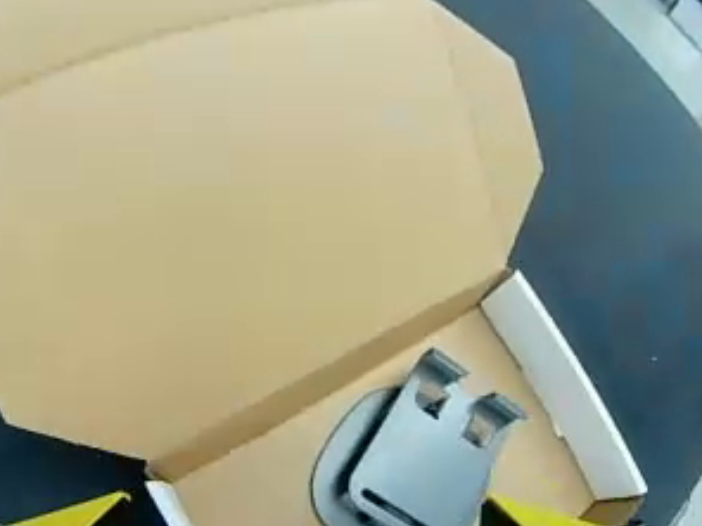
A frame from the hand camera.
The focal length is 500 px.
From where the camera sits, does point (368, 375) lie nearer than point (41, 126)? No.
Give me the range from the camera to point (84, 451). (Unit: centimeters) 18.7 cm, roughly.
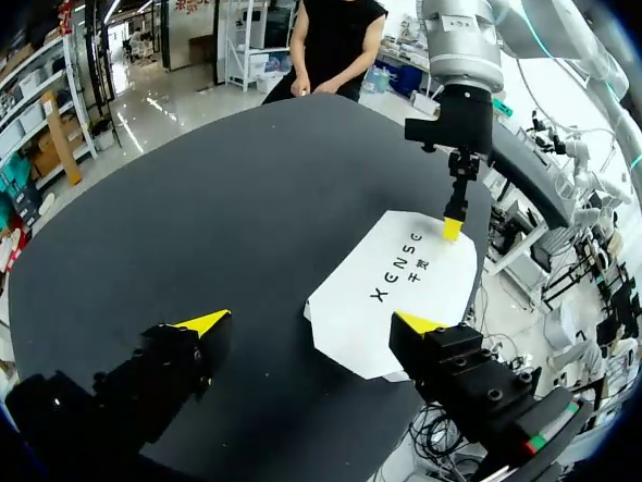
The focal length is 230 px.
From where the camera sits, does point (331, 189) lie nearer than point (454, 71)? No.
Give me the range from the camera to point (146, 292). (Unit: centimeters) 23.0 cm, roughly.
